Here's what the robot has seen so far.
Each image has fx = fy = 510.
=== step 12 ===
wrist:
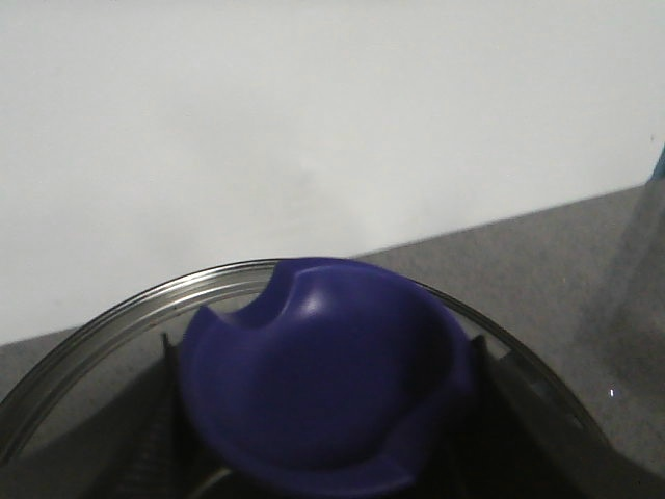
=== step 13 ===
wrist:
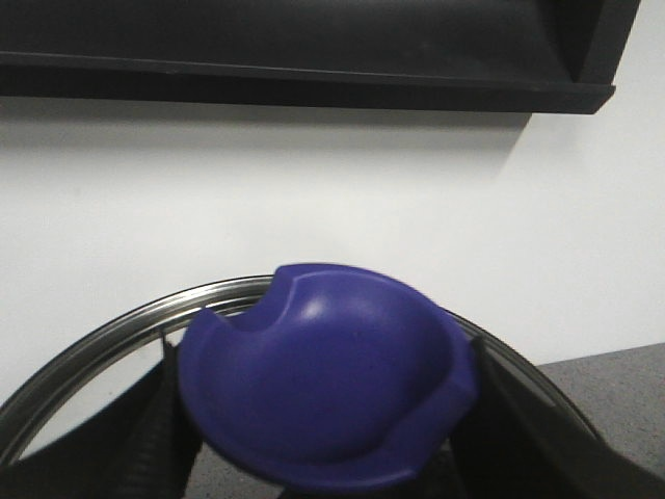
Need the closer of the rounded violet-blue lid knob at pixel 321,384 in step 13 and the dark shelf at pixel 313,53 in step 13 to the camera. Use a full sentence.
Of the rounded violet-blue lid knob at pixel 321,384 in step 13 and the dark shelf at pixel 313,53 in step 13, the shallower in depth is the rounded violet-blue lid knob.
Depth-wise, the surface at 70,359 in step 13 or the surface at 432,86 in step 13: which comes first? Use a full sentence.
Between the surface at 70,359 in step 13 and the surface at 432,86 in step 13, the one that comes first in depth is the surface at 70,359 in step 13.
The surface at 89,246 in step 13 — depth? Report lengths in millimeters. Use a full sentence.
Relative to the camera, the surface at 89,246 in step 13 sits at a depth of 367 mm.
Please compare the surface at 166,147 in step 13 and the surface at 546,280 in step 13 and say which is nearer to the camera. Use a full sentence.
Comparing the surface at 166,147 in step 13 with the surface at 546,280 in step 13, the nearer to the camera is the surface at 166,147 in step 13.
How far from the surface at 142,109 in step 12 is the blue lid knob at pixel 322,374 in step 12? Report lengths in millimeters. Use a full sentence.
Going straight from the blue lid knob at pixel 322,374 in step 12 to the surface at 142,109 in step 12 covers 275 mm.
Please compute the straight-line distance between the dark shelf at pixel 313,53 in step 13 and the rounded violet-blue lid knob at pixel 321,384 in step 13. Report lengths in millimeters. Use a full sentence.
distance from the dark shelf at pixel 313,53 in step 13 to the rounded violet-blue lid knob at pixel 321,384 in step 13 is roughly 254 mm
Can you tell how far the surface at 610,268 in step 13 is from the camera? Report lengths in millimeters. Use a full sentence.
The distance between the camera and the surface at 610,268 in step 13 comes out to 567 mm.
